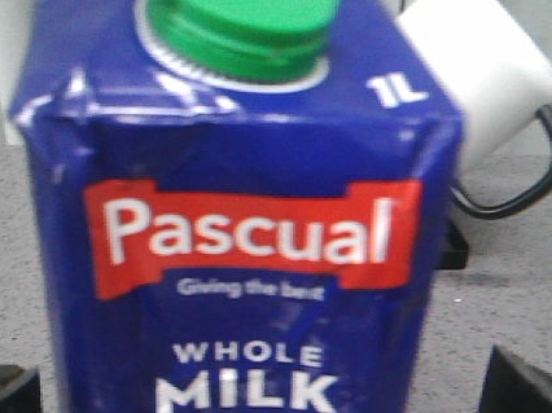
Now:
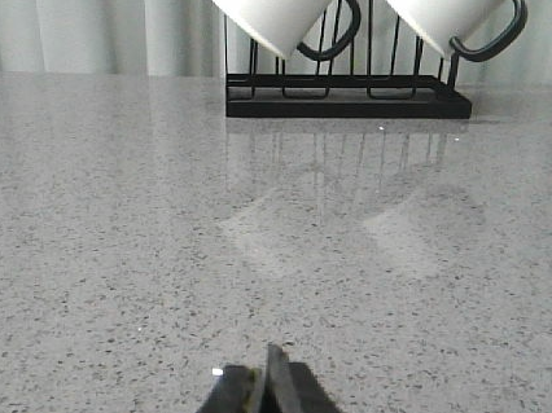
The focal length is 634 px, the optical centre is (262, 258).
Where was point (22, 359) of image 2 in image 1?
out of view
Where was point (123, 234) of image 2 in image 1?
out of view
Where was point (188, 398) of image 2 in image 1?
out of view
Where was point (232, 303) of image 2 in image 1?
out of view
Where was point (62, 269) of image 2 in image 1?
out of view
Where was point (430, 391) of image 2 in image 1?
out of view
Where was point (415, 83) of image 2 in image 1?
hidden
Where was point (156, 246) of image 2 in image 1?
out of view
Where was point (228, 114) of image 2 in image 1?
hidden
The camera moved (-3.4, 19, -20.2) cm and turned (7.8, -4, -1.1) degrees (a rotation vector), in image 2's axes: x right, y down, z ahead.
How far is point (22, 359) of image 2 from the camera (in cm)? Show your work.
Match in image 1: out of view, so can't triangulate
Depth ~ 24.5 cm
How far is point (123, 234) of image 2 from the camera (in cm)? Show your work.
Match in image 1: out of view, so can't triangulate
Depth ~ 34.8 cm
